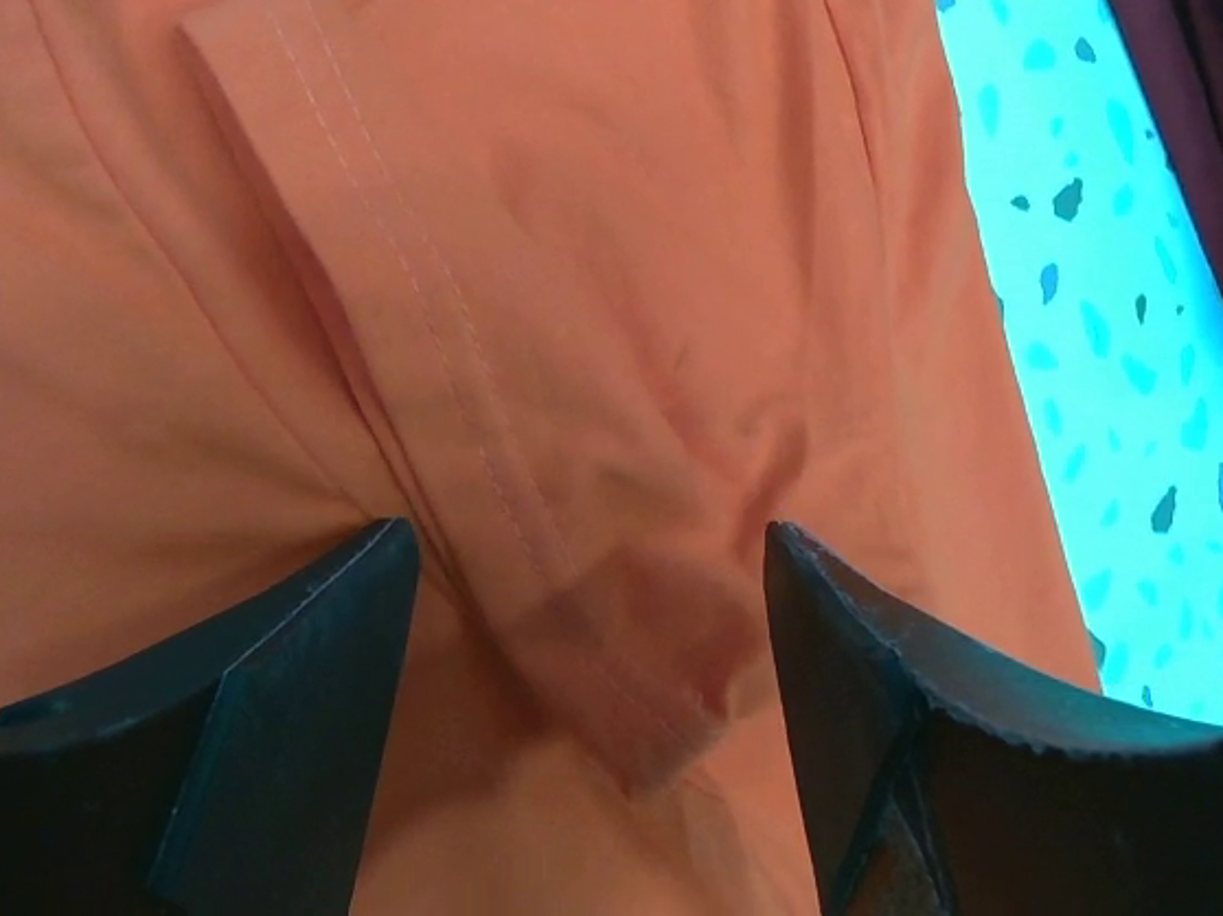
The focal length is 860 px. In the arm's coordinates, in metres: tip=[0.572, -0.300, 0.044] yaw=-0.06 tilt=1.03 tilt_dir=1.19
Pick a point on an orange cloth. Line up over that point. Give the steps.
Orange cloth: at (524, 215)
Going straight down, the gripper lands at: (561, 535)
Error right in the image ≈ -0.009 m
Error up in the image ≈ 0.060 m
Image right, in the arm's axes = (cos(yaw), sin(yaw)) = (cos(-0.06), sin(-0.06)) = (0.998, -0.060)
Image up, in the arm's axes = (-sin(yaw), cos(yaw)) = (0.060, 0.998)
Move = error right * image right + error up * image up = -0.009 * (0.998, -0.060) + 0.060 * (0.060, 0.998) = (-0.005, 0.060) m
New position = tip + move = (0.572, -0.300) + (-0.005, 0.060) = (0.567, -0.240) m
Length of the move = sqrt((-0.005)^2 + 0.060^2) = 0.060 m
Lined up before the move (within 0.02 m)? 0.060 >= 0.02, so no
